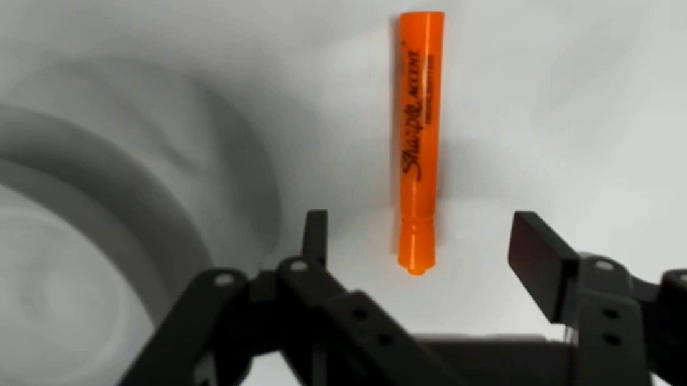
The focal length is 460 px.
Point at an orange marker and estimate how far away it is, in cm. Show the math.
Position in the image: (421, 140)
Endpoints: (417, 275), (421, 12)
Size in the image = √((421 − 417)² + (275 − 12)²) = 263 px
Actual size ≈ 11.8 cm
Depth = focal length × actual size / size in the image = 460 × 11.8 / 263 = 20.6 cm
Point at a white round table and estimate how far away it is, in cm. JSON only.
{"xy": [630, 121], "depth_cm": 21.9}
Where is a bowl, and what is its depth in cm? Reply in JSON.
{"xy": [27, 295], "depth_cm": 21.5}
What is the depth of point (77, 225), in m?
0.155
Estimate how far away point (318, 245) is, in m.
0.136
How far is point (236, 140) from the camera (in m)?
0.206
